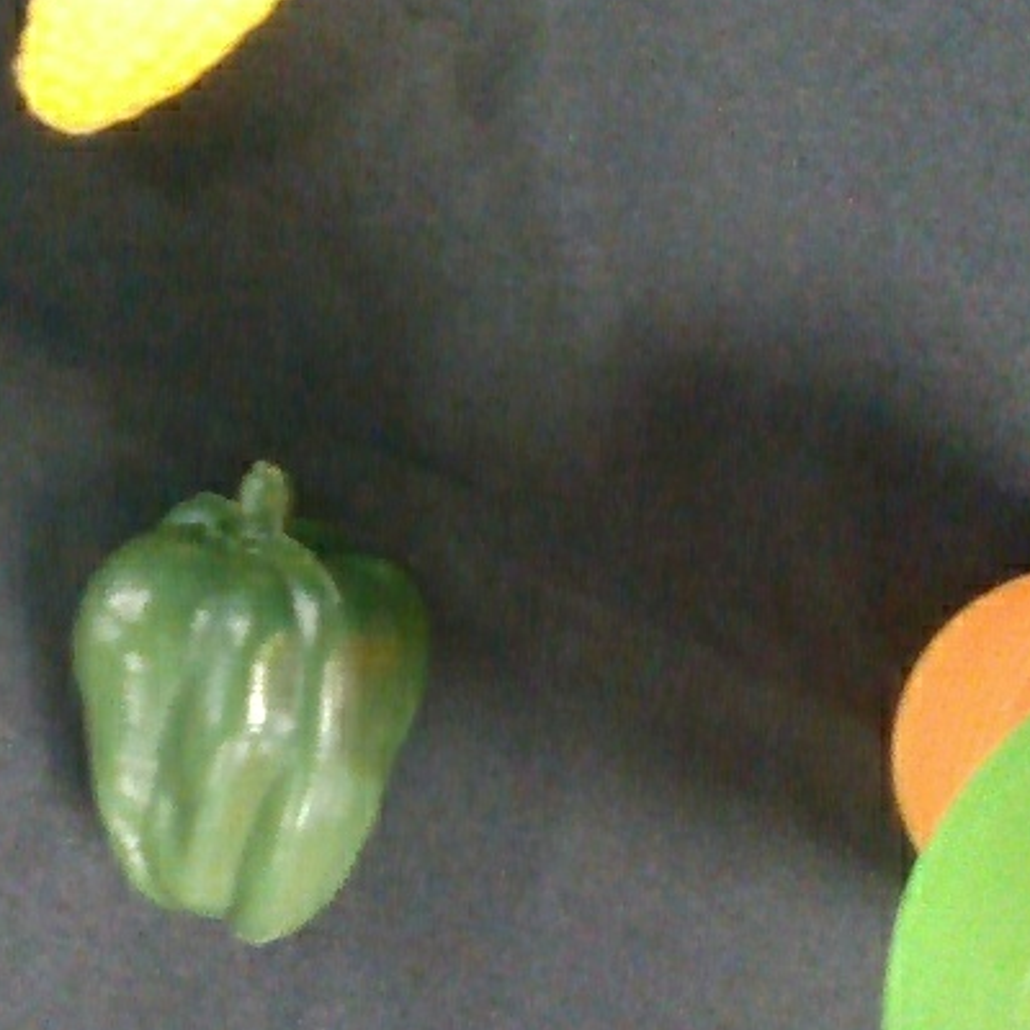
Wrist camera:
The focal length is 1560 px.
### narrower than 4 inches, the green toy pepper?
yep

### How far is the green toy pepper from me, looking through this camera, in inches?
7.9 inches

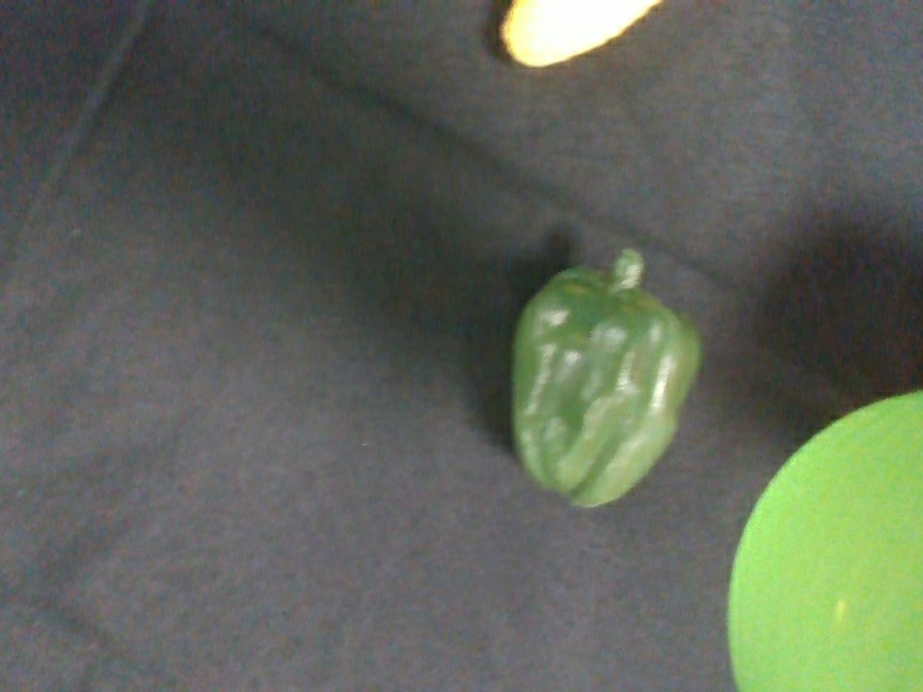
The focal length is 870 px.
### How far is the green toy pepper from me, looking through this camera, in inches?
8.3 inches

